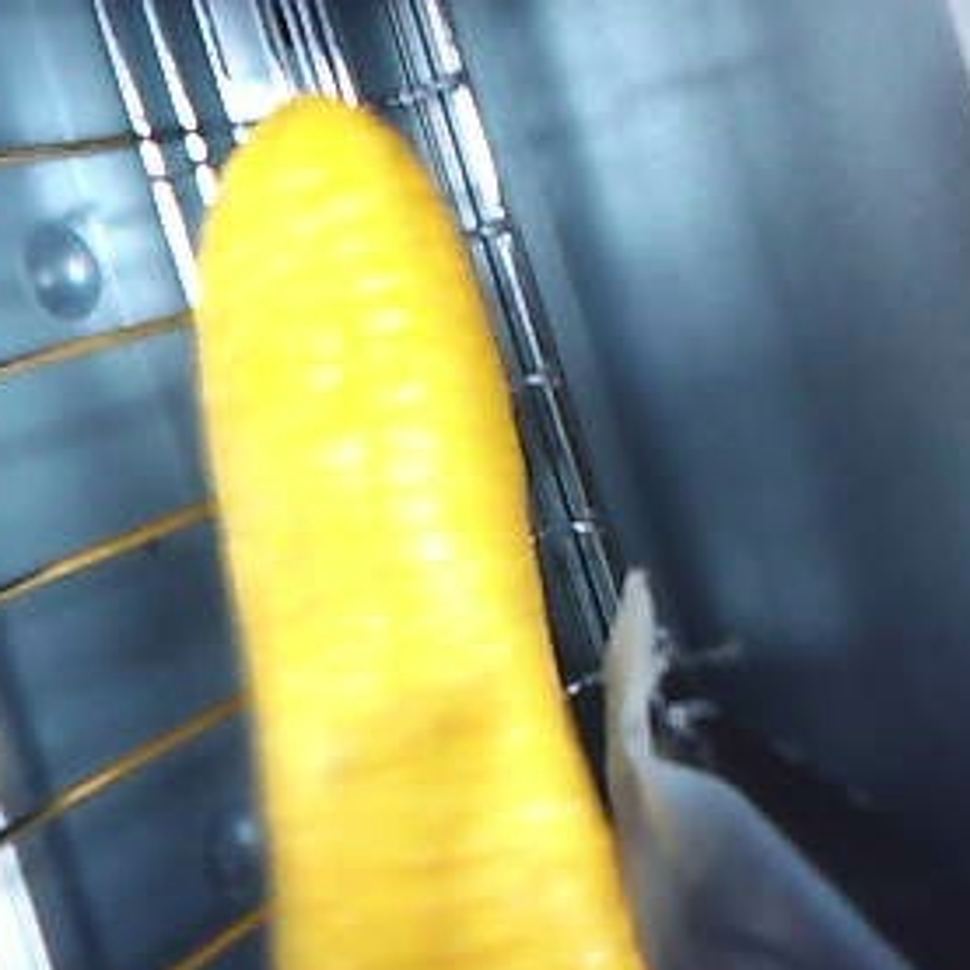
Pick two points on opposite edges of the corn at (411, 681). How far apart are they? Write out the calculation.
Actual size ≈ 3.2 cm
Endpoints: (257, 720), (553, 646)
Size in the image = √((553 - 257)² + (720 - 646)²) = 305 px
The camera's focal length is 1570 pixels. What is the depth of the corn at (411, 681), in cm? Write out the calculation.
Depth = focal length · actual size / size in the image = 1570 · 3.2 / 305 = 16.5 cm
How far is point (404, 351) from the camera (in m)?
0.17
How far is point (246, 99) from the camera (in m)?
0.28
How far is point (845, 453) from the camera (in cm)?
28.1
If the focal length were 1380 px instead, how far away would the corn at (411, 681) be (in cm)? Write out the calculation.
Depth = focal length · actual size / size in the image = 1380 · 3.2 / 305 = 14.5 cm
